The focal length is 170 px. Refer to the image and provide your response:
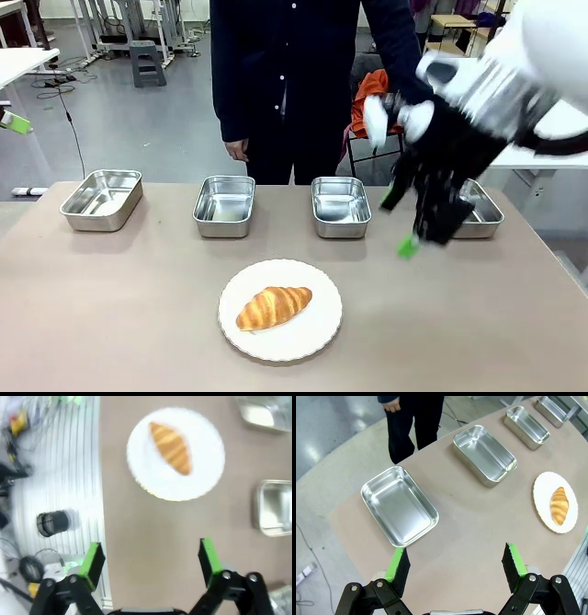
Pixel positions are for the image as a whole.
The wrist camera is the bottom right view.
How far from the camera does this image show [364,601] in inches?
3.35

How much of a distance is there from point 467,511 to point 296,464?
1.97 meters

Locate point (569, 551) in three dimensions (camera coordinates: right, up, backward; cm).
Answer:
(44.2, -15.7, -45.5)

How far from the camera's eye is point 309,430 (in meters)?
1.49

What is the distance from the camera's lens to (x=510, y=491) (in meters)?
0.49

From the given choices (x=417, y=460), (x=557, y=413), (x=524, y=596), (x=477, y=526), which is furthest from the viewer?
(x=557, y=413)

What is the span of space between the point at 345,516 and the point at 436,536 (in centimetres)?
25.2

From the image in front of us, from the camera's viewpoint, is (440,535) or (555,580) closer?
(555,580)

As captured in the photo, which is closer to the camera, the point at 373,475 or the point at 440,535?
the point at 440,535

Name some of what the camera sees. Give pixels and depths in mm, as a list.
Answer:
- tabletop [470, 533]: 436 mm
- plate [541, 486]: 504 mm
- pan [400, 506]: 435 mm

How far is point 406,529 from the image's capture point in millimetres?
420

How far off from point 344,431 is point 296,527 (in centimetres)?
112.3

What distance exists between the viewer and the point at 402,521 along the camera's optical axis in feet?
1.39

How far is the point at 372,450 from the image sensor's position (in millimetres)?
1500

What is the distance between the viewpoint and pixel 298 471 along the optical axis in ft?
4.38

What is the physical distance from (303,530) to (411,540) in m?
1.43

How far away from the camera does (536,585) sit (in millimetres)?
82

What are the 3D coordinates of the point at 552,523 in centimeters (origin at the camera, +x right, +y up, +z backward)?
(35.5, -5.6, -46.5)
